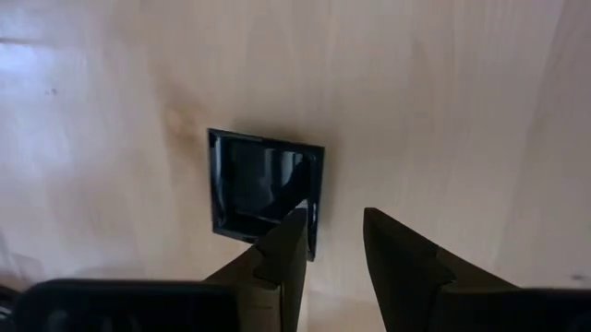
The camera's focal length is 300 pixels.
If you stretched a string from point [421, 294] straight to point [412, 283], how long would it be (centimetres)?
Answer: 0.4 cm
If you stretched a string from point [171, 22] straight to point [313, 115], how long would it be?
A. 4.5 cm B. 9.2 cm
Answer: B. 9.2 cm
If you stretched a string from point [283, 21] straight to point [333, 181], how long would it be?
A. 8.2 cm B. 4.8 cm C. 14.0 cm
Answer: A. 8.2 cm
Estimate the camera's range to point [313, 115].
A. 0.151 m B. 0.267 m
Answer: A. 0.151 m
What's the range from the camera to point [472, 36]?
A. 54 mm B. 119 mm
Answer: B. 119 mm
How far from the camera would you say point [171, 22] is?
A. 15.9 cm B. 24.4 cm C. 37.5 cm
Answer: A. 15.9 cm
